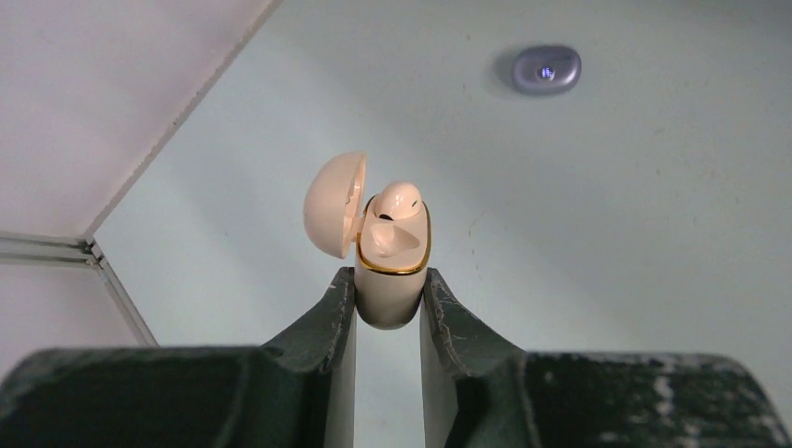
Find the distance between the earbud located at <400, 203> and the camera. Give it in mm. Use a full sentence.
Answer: The distance from the camera to the earbud located at <400, 203> is 124 mm.
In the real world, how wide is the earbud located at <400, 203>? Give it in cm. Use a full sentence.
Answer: Measured across, the earbud located at <400, 203> comes to 1.4 cm.
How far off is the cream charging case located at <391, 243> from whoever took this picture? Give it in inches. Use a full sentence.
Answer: The cream charging case located at <391, 243> lies at roughly 4.7 in from the camera.
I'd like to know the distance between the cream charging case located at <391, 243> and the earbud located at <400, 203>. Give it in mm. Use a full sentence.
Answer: The straight-line distance between the cream charging case located at <391, 243> and the earbud located at <400, 203> is 13 mm.
